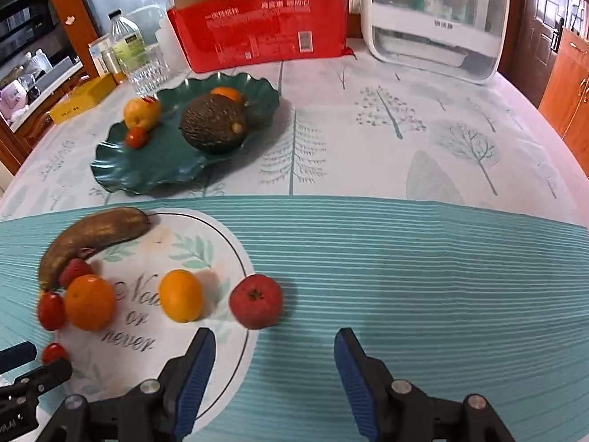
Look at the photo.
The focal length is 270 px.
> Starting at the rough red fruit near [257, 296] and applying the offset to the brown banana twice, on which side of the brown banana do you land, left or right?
left
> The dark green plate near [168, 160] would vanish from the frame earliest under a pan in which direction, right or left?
right
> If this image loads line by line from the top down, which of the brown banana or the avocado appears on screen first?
the avocado
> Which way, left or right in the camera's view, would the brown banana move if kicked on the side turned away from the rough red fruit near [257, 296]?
right
